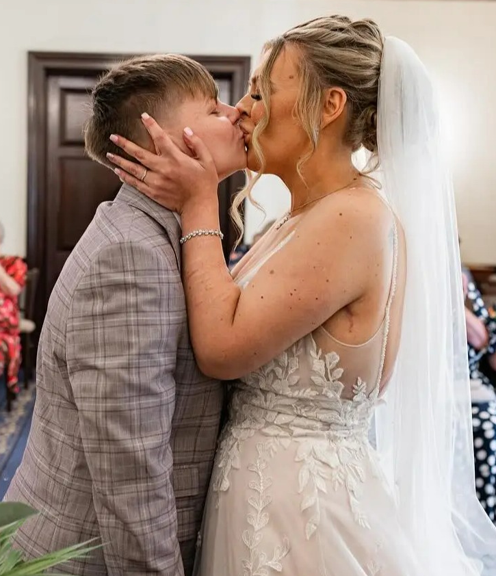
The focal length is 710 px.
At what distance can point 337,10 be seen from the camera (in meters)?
3.22

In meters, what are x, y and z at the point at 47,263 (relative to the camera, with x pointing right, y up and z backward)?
(-1.27, 0.16, -4.46)

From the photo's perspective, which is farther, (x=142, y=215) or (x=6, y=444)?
(x=6, y=444)

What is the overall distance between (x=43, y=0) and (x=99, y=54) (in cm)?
47

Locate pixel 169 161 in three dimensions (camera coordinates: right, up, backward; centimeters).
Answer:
(-13, 21, -116)

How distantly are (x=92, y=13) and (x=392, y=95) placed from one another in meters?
3.52

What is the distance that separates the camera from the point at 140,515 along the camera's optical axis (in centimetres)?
104

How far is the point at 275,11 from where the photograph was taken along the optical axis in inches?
155

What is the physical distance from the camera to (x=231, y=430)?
49.8 inches

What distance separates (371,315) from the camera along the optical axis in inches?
46.9

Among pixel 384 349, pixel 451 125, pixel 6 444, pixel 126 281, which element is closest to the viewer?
pixel 126 281

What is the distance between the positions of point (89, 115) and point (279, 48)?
36cm

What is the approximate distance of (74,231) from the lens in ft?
14.8

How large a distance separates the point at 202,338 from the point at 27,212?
3.54m

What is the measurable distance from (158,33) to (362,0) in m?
1.80

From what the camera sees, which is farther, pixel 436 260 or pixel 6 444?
pixel 6 444

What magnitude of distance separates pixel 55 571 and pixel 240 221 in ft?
2.44

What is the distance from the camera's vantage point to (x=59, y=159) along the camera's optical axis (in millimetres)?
4420

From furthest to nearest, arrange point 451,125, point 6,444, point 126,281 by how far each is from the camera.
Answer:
point 6,444 → point 451,125 → point 126,281

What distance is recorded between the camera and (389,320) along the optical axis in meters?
1.25

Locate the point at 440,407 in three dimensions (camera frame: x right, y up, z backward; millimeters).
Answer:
(366, -226, -1351)

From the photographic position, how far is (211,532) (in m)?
1.20

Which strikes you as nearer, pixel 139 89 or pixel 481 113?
pixel 139 89
